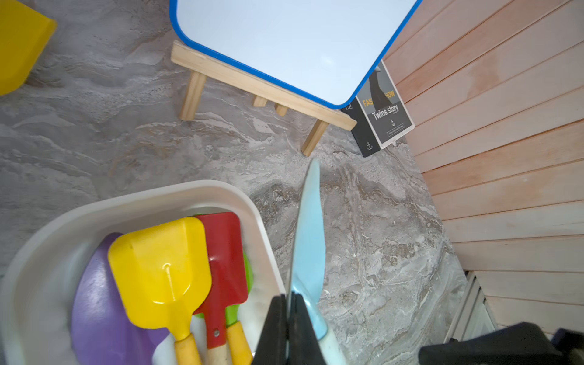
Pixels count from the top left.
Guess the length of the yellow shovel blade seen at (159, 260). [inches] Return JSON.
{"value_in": 4.0}
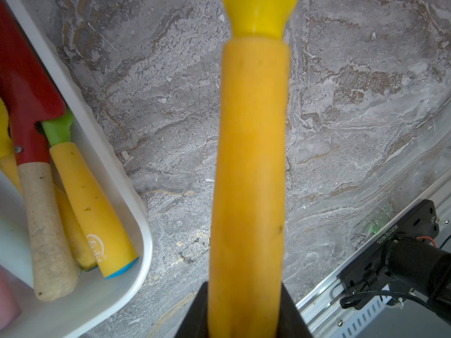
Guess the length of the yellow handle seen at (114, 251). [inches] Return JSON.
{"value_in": 3.9}
